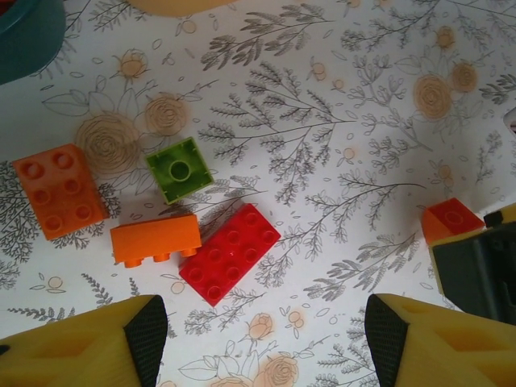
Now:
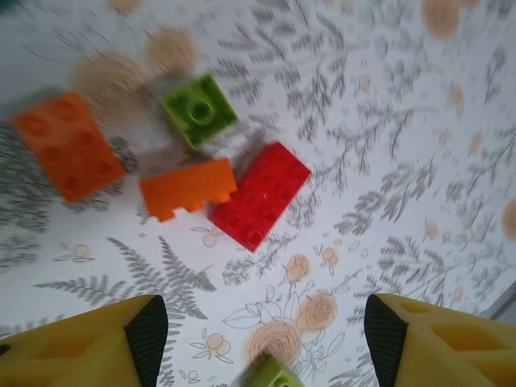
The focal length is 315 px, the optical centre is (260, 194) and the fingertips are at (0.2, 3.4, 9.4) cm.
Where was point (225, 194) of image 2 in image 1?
[190, 249]
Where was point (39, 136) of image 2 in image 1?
[33, 179]
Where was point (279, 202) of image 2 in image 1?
[244, 261]
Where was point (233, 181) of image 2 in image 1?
[199, 237]
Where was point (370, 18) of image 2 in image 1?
[360, 96]
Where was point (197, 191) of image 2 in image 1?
[163, 243]
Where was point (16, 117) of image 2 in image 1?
[18, 161]
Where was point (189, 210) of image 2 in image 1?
[155, 260]
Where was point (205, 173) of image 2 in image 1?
[172, 228]
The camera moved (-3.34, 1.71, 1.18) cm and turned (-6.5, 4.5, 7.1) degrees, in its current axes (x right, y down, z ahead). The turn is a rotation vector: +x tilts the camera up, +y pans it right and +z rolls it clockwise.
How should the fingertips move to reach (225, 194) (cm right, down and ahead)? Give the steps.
Same point in image 1: (190, 249)
Lens distortion: small
Without the rotation = (190, 249) rotated by (6.5, -4.5, -7.1) degrees = (170, 223)
Disparity in x = 170 - 225 = -55 px
Pixels from centre = 170 - 260 = -90 px
Depth = (focal length * move right - pixels from centre * move ahead) / disparity = (315 * (-3.34) - (-90) * 1.18) / (-55) = (-1052.1 - (-106.2)) / (-55) = -945.9 / (-55) = 17.2 cm
Right of the camera = (x - centre x) * depth / focal length = (225 - 260) * 17.2 / 315 = -1.9 cm
Down from the camera = (y - centre y) * depth / focal length = (194 - 194) * 17.2 / 315 = 0.0 cm
Offset = (right, down, depth) - fingertips = (-1.9, 0.0, 17.2) - (0.2, 3.4, 9.4) = (-2.1, -3.4, 7.8) cm
If I closed now, would that point be between the fingertips? no
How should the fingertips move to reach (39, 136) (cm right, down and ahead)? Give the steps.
Same point in image 1: (33, 179)
Lens distortion: small
Without the rotation = (33, 179) rotated by (6.5, -4.5, -7.1) degrees = (-11, 173)
Disparity in x = -11 - 39 = -50 px
Pixels from centre = -11 - 260 = -271 px
Depth = (focal length * move right - pixels from centre * move ahead) / disparity = (315 * (-3.34) - (-271) * 1.18) / (-50) = (-1052.1 - (-319.78)) / (-50) = -732.32 / (-50) = 14.6 cm
Right of the camera ~ -10.4 cm
Down from the camera ~ -2.7 cm
Offset = (right, down, depth) - fingertips = (-10.4, -2.7, 14.6) - (0.2, 3.4, 9.4) = (-10.6, -6.1, 5.2) cm
If I closed now, would that point be between the fingertips? no
